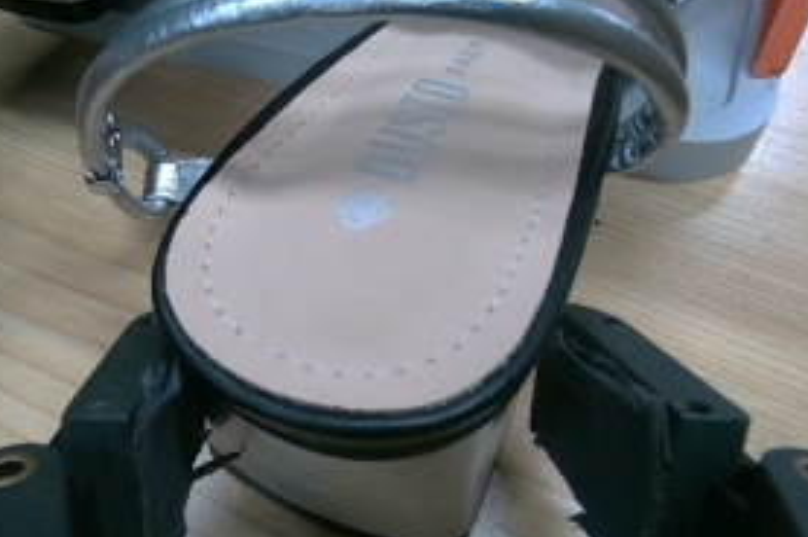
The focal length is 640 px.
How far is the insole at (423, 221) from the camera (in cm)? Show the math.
True size ≈ 4.1 cm
Edge pixels: (228, 163), (555, 261)
Size in pixels = √((555 − 228)² + (261 − 163)²) = 341 px
Depth = focal length × true size ÷ size in pixels = 640 × 4.1 ÷ 341 = 7.7 cm
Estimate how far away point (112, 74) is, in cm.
7.4
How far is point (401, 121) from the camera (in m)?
0.08
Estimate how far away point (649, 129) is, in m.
0.08
